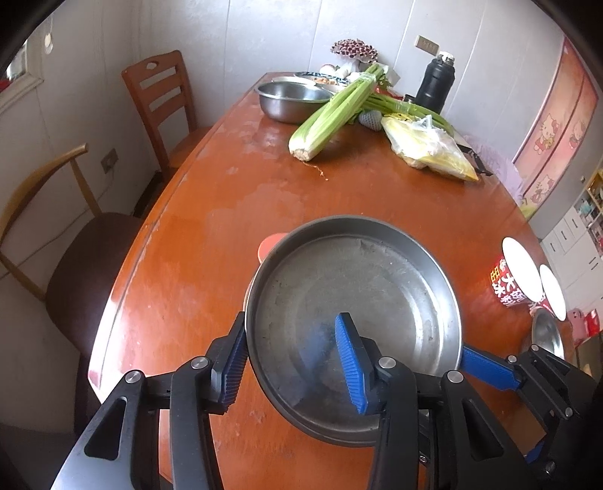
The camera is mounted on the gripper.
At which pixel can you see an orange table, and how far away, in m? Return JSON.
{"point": [181, 264], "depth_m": 0.209}
